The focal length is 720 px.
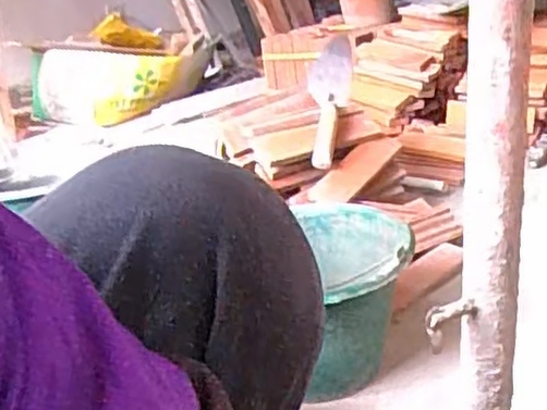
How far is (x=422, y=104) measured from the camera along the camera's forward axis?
66.89 inches

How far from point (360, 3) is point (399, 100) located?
573 millimetres

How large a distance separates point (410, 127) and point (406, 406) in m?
0.932

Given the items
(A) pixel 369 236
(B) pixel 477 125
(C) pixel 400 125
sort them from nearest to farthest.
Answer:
1. (B) pixel 477 125
2. (A) pixel 369 236
3. (C) pixel 400 125

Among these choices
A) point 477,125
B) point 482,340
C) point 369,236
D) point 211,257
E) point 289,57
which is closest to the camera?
point 211,257

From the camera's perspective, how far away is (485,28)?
17.71 inches

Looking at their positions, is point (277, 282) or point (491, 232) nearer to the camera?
point (277, 282)

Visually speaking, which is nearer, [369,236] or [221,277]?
[221,277]

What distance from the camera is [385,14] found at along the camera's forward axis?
2.132 m

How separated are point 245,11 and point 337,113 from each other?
146.0cm

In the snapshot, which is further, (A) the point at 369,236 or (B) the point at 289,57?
(B) the point at 289,57

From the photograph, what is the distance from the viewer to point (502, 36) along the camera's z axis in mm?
447

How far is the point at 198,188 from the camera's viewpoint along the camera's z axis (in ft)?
0.905

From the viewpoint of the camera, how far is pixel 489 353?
550 millimetres

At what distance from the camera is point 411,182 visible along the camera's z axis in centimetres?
141.6

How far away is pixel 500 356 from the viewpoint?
0.550 m

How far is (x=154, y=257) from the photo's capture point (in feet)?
0.873

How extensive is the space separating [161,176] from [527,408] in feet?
2.032

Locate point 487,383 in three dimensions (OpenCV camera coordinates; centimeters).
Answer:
(17.2, 14.3, 56.3)

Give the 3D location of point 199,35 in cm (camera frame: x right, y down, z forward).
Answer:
(-26.0, -61.5, 261.2)

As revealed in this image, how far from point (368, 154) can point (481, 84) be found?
30.06 inches

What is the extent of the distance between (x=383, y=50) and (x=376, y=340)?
1.078m

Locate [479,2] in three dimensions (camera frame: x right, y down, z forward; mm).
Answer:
(132, -129, 444)
